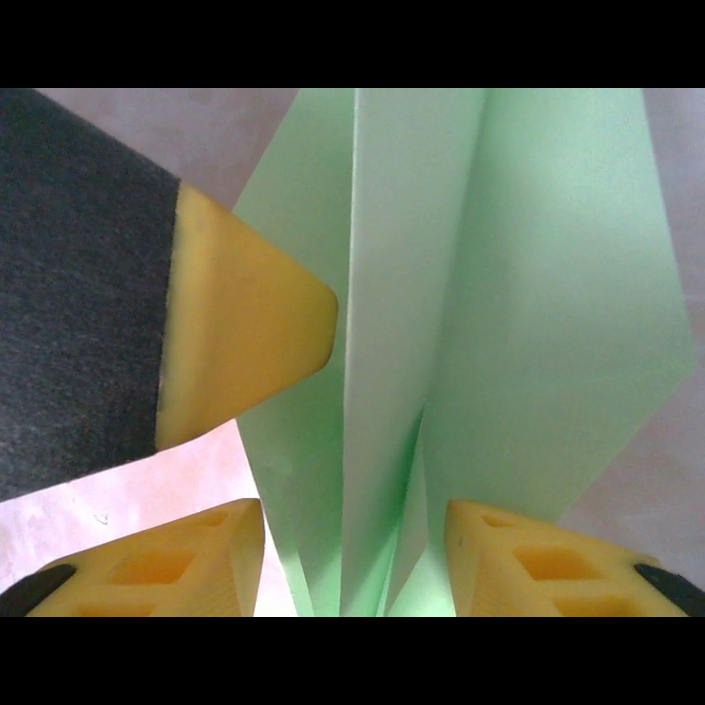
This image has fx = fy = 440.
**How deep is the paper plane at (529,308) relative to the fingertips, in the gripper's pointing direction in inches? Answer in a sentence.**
Ignoring sideways offset, the paper plane at (529,308) is ahead of the fingertips along the tool axis by 0.9 in.

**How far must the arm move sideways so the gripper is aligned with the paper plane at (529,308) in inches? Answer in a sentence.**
With respect to the gripper tips, the lateral displacement of the paper plane at (529,308) is 1.5 in right.

